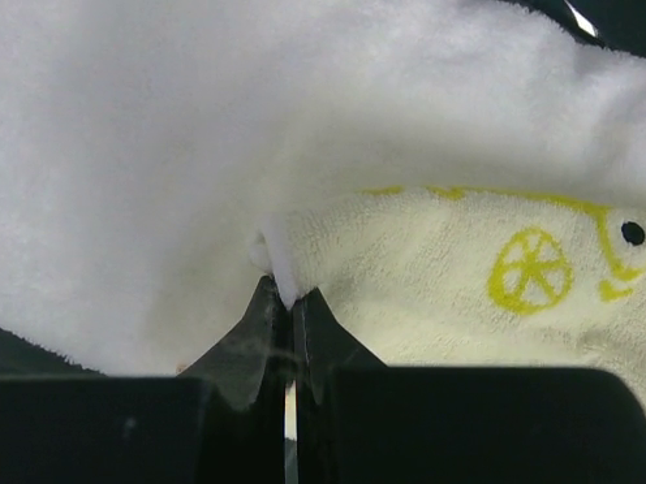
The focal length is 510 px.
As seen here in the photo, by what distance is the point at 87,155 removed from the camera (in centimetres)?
17.9

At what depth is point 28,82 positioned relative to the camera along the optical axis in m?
0.170

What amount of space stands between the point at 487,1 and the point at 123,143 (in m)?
0.155

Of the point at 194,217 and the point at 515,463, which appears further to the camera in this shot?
the point at 194,217

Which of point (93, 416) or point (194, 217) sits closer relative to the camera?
point (93, 416)

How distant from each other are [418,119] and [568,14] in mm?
94

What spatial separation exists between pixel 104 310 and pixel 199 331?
3.7 cm

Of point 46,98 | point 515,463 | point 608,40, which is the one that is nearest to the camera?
point 515,463

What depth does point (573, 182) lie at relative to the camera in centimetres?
20.6

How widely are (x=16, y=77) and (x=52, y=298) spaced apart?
0.262 feet

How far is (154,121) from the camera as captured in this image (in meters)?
0.181

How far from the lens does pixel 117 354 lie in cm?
19.4

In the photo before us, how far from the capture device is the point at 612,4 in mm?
231

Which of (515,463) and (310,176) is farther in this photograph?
(310,176)

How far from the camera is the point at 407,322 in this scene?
0.589 ft

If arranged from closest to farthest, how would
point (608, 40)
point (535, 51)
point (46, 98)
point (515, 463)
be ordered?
1. point (515, 463)
2. point (46, 98)
3. point (535, 51)
4. point (608, 40)

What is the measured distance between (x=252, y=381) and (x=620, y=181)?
0.603 ft

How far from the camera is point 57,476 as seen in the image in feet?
0.097

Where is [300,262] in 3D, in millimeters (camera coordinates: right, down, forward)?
(-6, 5, 135)

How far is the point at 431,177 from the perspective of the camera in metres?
0.202

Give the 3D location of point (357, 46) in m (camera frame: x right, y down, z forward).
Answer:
(0.013, -0.073, 0.189)

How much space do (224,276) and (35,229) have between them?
0.231 ft

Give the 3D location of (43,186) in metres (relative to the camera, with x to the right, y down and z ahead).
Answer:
(-0.100, -0.020, 0.178)
